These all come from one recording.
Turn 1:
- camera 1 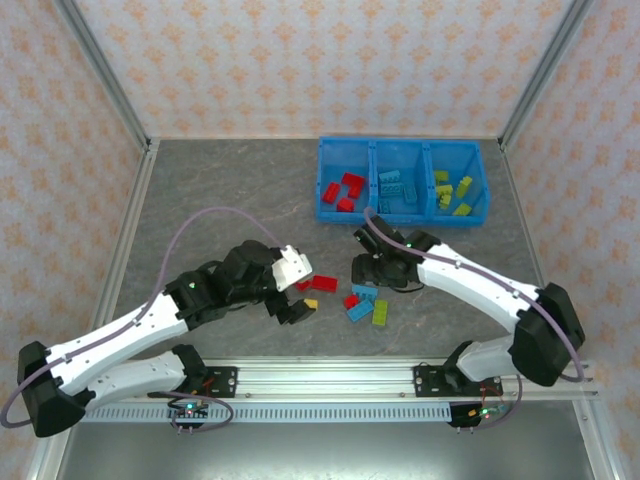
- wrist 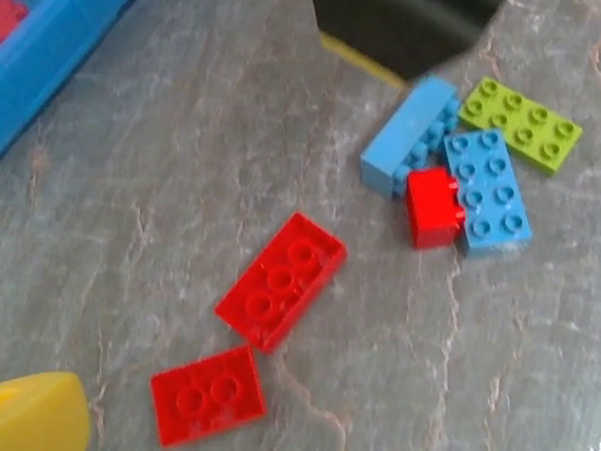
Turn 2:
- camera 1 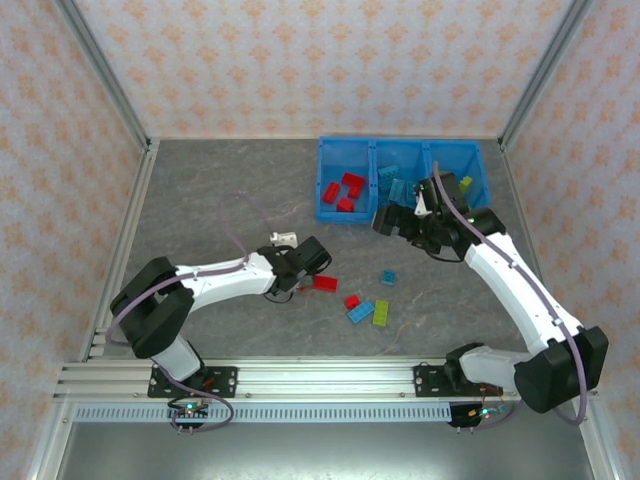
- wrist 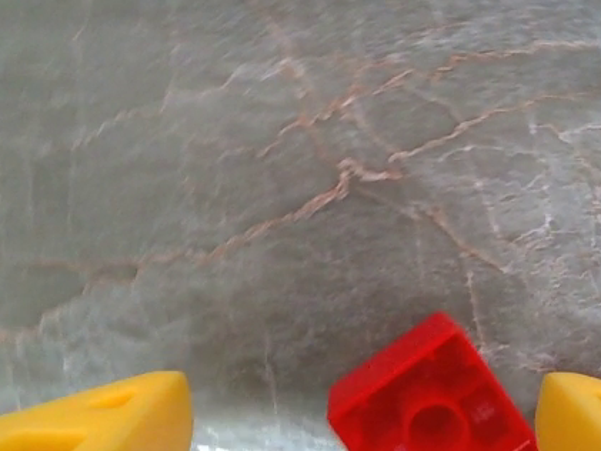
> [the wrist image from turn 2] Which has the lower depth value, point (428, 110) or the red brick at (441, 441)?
the red brick at (441, 441)
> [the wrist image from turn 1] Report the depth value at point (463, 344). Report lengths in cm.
27.3 cm
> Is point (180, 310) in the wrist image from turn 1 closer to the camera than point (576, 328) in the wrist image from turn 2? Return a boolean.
false
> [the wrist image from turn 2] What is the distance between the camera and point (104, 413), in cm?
8.0 cm
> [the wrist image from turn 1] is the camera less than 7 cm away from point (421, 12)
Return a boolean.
false
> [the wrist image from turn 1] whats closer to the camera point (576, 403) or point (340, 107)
point (576, 403)
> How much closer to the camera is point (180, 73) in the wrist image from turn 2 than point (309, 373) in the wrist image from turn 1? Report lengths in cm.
14.5 cm
